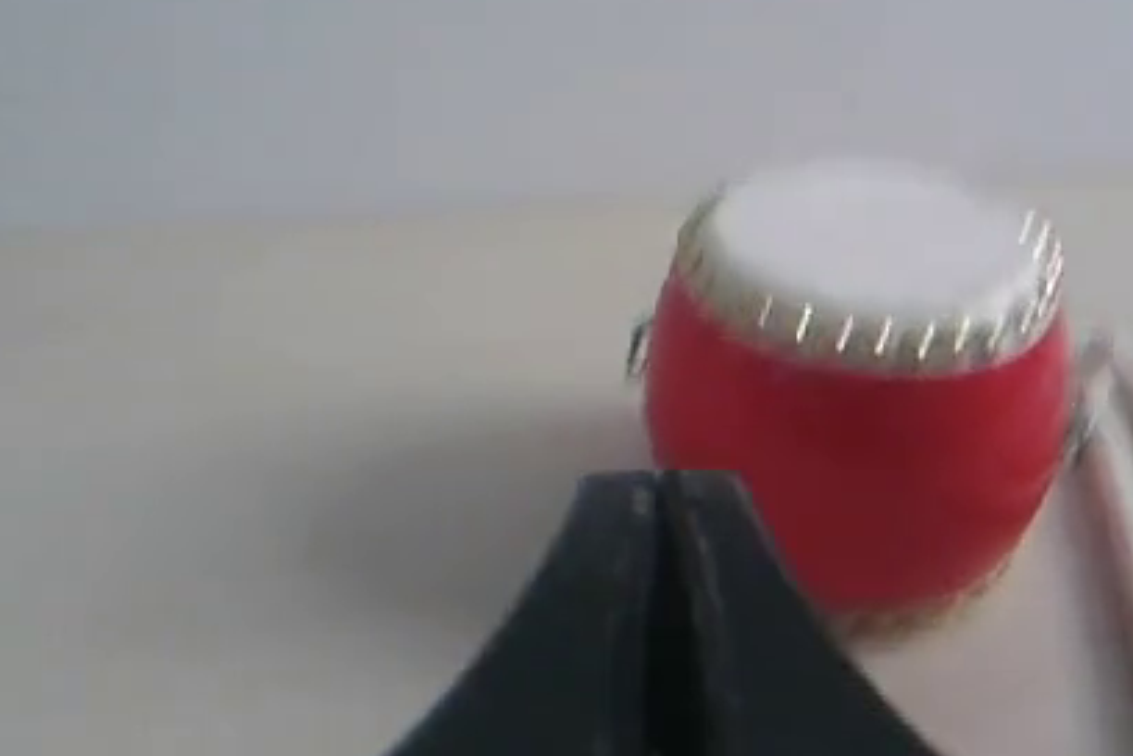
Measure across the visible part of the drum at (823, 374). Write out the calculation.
Physical size ≈ 13.7 cm
Opposite edges: (651, 317), (1064, 455)
Size in the image = √((1064 − 651)² + (455 − 317)²) = 435 px
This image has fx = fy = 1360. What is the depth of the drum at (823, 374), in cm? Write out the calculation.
Depth = focal length × physical size ÷ size in the image = 1360 × 13.7 ÷ 435 = 42.8 cm
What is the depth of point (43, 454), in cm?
50.7
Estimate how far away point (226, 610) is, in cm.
43.5
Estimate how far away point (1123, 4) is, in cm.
70.8
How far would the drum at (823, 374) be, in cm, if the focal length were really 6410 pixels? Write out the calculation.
Depth = focal length × physical size ÷ size in the image = 6410 × 13.7 ÷ 435 = 201.9 cm
